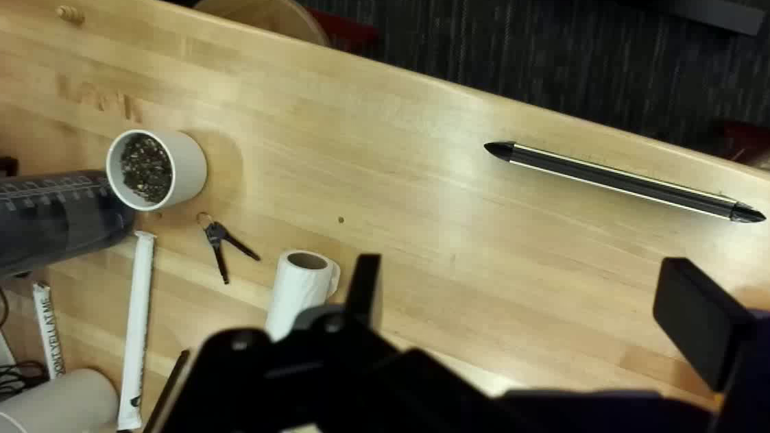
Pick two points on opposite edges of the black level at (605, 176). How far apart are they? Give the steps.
True size ≈ 23.4 cm
Endpoints: (484, 146), (766, 218)
Apparent size = sqrt((766 - 484)^2 + (218 - 146)^2) = 291 px
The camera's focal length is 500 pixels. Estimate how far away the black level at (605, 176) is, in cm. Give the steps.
Depth = focal length * true size / apparent size = 500 * 23.4 / 291 = 40.2 cm
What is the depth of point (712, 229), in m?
0.444
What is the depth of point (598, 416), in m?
0.089
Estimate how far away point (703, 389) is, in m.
0.472
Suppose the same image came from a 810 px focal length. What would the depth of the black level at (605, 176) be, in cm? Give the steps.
Depth = focal length * true size / apparent size = 810 * 23.4 / 291 = 65.1 cm
